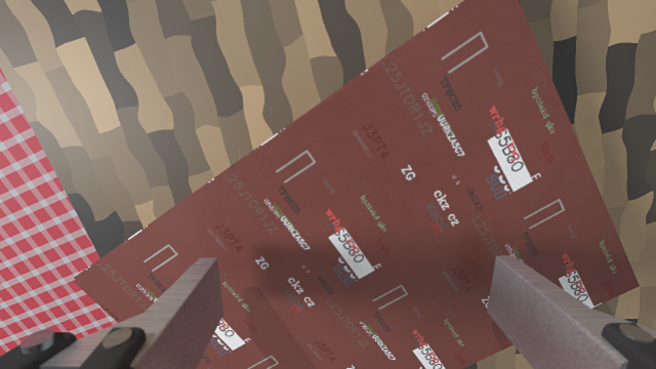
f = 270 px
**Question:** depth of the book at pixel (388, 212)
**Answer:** Approximately 0.093 m.

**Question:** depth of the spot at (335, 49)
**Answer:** Approximately 0.097 m.

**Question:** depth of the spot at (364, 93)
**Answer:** Approximately 0.082 m.

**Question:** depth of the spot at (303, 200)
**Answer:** Approximately 0.092 m.

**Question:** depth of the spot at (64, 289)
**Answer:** Approximately 0.126 m.

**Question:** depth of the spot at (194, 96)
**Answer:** Approximately 0.102 m.

